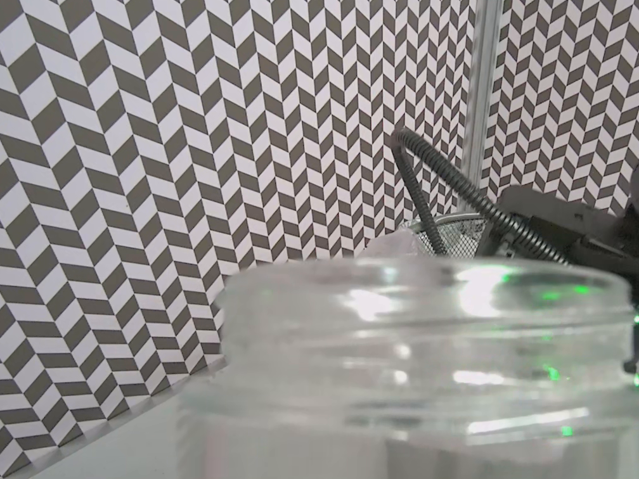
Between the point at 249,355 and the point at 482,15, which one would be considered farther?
the point at 482,15

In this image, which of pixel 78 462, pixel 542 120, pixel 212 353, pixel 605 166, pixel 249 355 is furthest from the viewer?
pixel 542 120

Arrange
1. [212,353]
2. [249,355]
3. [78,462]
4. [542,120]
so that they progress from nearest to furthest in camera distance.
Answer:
[249,355] < [78,462] < [212,353] < [542,120]

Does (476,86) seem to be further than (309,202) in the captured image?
Yes

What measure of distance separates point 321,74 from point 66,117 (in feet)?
0.883

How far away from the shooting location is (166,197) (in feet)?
1.599

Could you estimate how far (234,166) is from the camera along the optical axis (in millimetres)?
521

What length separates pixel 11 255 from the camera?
1.409 feet

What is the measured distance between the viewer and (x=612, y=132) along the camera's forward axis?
0.606 m

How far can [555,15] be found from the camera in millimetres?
627

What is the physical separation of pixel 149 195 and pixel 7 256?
0.123m

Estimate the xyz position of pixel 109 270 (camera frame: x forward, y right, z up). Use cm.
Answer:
(47.9, -20.6, -3.3)

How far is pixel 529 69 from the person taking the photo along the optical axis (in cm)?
68.3

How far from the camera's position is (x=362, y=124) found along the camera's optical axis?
0.611 meters

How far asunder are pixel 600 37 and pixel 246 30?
503 millimetres

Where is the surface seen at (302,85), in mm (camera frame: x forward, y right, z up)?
(536, -13, 170)

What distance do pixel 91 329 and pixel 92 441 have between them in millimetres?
123

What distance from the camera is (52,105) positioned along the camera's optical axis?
1.352ft

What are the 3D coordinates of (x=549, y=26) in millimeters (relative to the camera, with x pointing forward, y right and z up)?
(637, 366, 314)

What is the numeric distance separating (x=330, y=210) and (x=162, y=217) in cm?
22.6

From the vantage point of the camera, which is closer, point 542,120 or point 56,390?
point 56,390

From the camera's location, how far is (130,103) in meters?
0.443

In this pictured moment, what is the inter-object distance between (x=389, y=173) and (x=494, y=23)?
0.296m
